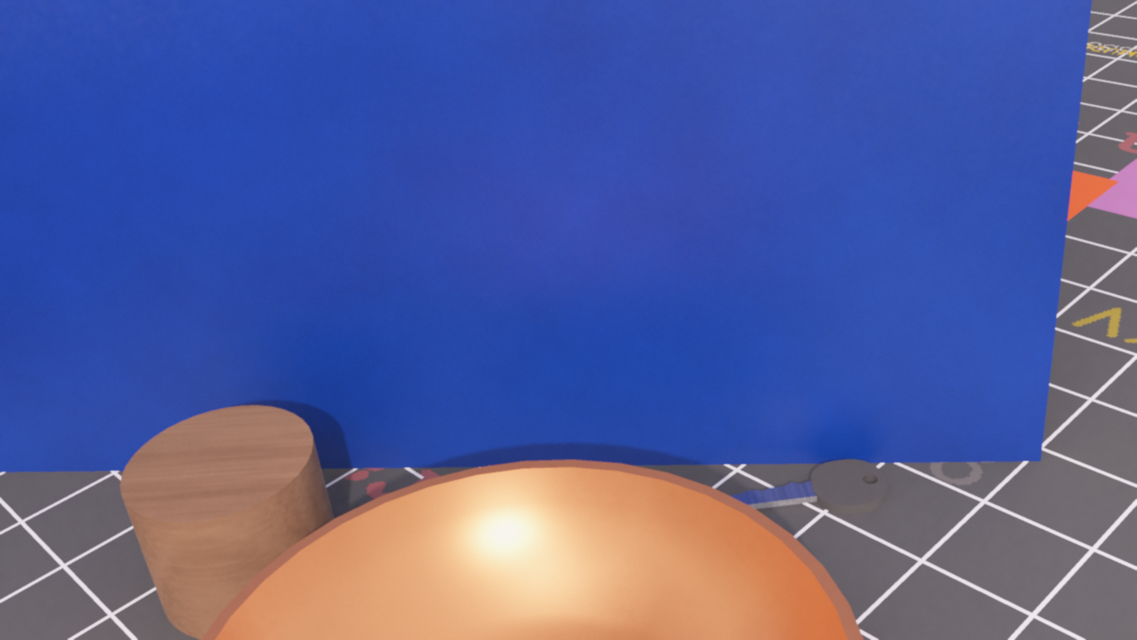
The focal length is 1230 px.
Q: For this image, is the spot at (265, 449) less than 20 centimeters away from the camera?
a) Yes
b) No
A: b
Q: Compute the norm of the vector from the key at pixel (828, 489) to the cylinder at pixel (222, 504).
a) 10 centimeters
b) 16 centimeters
c) 5 centimeters
d) 7 centimeters
A: b
Q: Estimate depth: the key at pixel (828, 489).
a) 19 centimeters
b) 33 centimeters
A: b
Q: Report the depth value at the spot at (202, 273).
a) 12 centimeters
b) 34 centimeters
c) 20 centimeters
A: b
